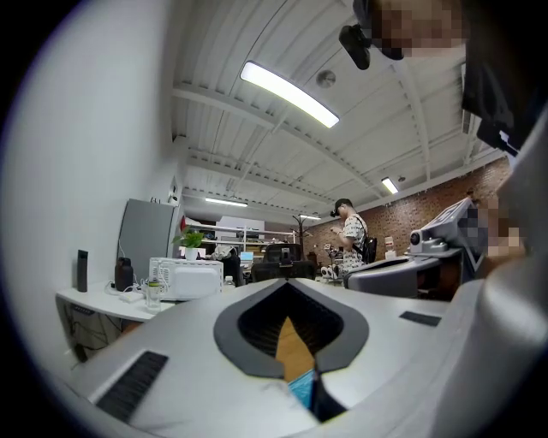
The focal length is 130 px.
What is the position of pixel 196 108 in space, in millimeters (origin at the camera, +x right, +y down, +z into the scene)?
(-1176, -1444, 1254)

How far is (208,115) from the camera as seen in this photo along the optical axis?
4.631 feet

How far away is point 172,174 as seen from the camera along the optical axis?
145.1cm

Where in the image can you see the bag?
(301,389)

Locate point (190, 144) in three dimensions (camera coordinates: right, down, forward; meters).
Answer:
(-1.640, -1.245, 1.830)

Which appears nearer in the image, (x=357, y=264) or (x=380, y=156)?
(x=357, y=264)

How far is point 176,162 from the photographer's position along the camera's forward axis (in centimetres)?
151.5

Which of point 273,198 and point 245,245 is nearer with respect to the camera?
point 245,245

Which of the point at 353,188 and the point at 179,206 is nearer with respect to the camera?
the point at 179,206

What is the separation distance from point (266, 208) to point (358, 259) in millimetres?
3565

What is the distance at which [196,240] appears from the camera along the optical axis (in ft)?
2.538

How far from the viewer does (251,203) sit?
4.110 m

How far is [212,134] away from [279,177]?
5.646ft

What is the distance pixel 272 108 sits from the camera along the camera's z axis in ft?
4.684

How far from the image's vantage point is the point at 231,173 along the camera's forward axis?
8.415ft

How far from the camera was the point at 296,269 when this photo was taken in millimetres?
908

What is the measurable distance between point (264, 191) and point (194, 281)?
317.5 centimetres

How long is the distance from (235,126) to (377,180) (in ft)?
11.811
